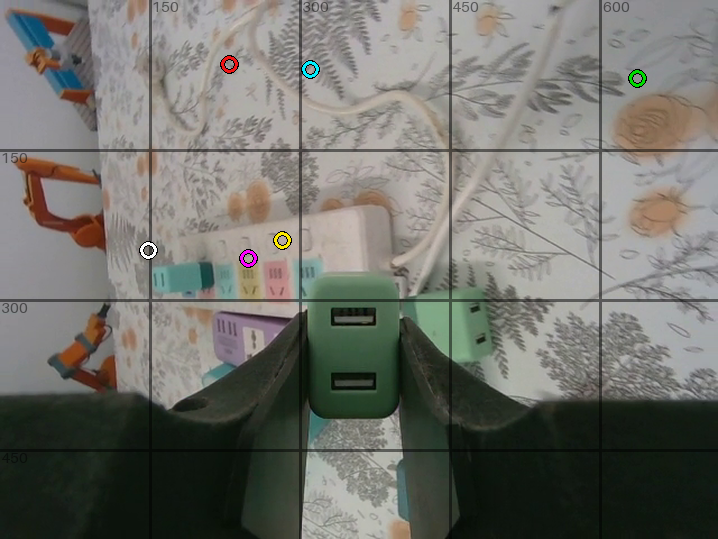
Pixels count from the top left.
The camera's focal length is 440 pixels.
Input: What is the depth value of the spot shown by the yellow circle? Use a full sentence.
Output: In camera coordinates, the spot shown by the yellow circle has a depth of 13.6 inches.
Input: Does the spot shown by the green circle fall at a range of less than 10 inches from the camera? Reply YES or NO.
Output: YES.
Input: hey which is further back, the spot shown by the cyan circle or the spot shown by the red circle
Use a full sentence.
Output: For the spot shown by the cyan circle versus the spot shown by the red circle, the deeper object is the spot shown by the red circle.
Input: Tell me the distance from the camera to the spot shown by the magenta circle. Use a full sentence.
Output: Looking through the camera, the spot shown by the magenta circle is about 15.0 inches away.
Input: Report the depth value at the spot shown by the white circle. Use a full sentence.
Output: The camera sees the spot shown by the white circle at a depth of 24.8 inches.
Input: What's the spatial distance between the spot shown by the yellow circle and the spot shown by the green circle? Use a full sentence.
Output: From the spot shown by the yellow circle to the spot shown by the green circle it is 9.7 inches.
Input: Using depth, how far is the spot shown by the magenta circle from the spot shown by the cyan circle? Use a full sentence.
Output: The distance separating the spot shown by the magenta circle and the spot shown by the cyan circle is roughly 6.4 inches.
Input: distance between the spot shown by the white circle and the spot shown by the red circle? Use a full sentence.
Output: The vector from the spot shown by the white circle to the spot shown by the red circle has a length of 12.6 inches.
